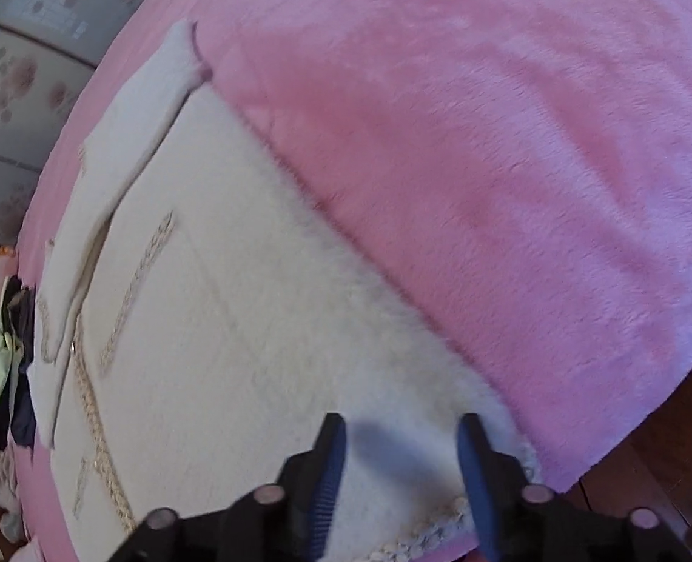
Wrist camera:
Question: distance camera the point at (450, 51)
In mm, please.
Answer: I'd say 167 millimetres.

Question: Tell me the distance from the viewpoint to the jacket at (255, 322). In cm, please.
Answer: Somewhere near 17.6 centimetres.

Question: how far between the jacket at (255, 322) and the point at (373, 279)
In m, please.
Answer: I'd say 0.063 metres.

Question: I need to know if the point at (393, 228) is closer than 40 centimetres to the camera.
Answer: Yes.

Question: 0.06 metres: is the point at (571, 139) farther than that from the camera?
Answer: Yes.

